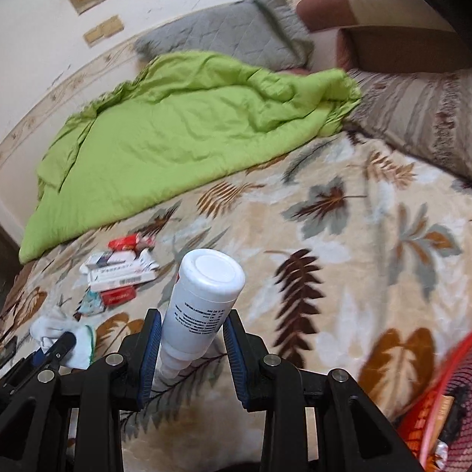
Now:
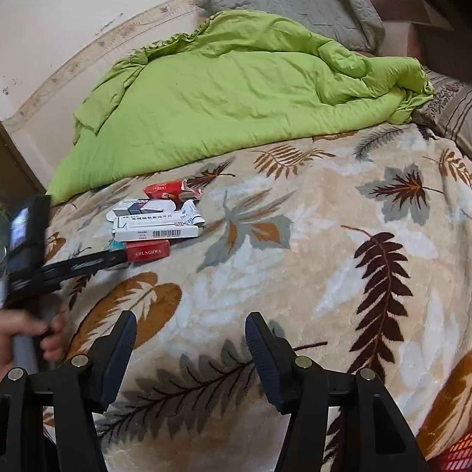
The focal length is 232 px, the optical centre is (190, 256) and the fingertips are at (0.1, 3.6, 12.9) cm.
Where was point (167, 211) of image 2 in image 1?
[128, 261]
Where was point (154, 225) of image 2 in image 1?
[120, 275]
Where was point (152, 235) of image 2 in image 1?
[120, 283]
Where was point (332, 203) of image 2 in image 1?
[258, 232]
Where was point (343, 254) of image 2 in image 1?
[265, 275]
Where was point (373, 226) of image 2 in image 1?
[292, 246]
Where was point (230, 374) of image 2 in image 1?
[189, 376]
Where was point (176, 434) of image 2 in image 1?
[159, 425]
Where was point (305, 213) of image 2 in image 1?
[235, 246]
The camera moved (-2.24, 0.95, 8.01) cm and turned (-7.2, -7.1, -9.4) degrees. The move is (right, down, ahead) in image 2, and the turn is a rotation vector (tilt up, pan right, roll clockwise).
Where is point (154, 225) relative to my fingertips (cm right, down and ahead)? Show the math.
Match in image 1: (120, 275)
Lens distortion: too large to triangulate
Depth ~ 30.7 cm
Right of the camera = (x - centre x) * depth / focal length = (154 - 190) * 30.7 / 232 = -4.8 cm
Down from the camera = (y - centre y) * depth / focal length = (225 - 256) * 30.7 / 232 = -4.1 cm
Offset = (right, down, depth) - fingertips = (-4.8, -4.1, 30.7) - (0.1, 3.6, 12.9) = (-4.9, -7.7, 17.8) cm
Is that point where the fingertips would close? no
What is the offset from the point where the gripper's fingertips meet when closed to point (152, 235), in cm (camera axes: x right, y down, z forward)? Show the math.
Match in image 1: (120, 283)
Lens distortion: small
With the camera's turn undone = (120, 283) rotated by (7.2, 7.1, 9.4) degrees = (150, 244)
Shift in y = 244 - 235 = 9 px, too small to triangulate
Depth ~ 30.0 cm
Right of the camera = (x - centre x) * depth / focal length = (152 - 190) * 30.0 / 232 = -4.9 cm
Down from the camera = (y - centre y) * depth / focal length = (235 - 256) * 30.0 / 232 = -2.7 cm
Offset = (right, down, depth) - fingertips = (-4.9, -2.7, 30.0) - (0.1, 3.6, 12.9) = (-5.0, -6.3, 17.1) cm
Is that point where the fingertips would close? no
